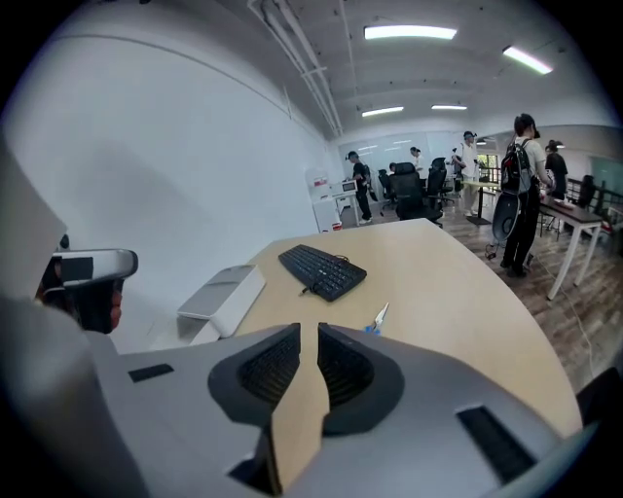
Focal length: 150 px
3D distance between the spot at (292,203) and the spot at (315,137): 2.44 m.
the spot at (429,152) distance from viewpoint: 3.34 m.
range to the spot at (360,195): 2.95 m.
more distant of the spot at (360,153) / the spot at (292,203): The spot at (360,153).
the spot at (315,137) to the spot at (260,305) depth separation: 2.30 m.
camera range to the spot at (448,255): 0.37 m.
